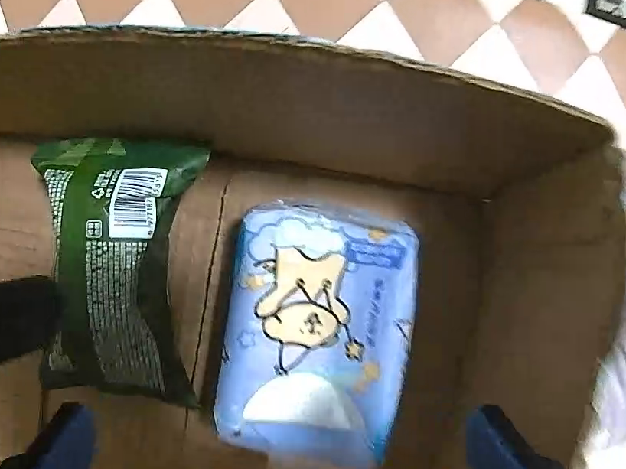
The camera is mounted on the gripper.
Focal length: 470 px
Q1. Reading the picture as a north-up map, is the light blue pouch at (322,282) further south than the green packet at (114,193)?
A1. yes

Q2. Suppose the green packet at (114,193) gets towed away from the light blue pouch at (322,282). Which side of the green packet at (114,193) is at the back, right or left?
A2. right

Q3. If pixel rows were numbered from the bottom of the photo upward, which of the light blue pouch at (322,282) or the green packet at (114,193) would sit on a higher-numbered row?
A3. the green packet

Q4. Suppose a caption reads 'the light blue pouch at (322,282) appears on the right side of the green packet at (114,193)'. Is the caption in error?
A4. no

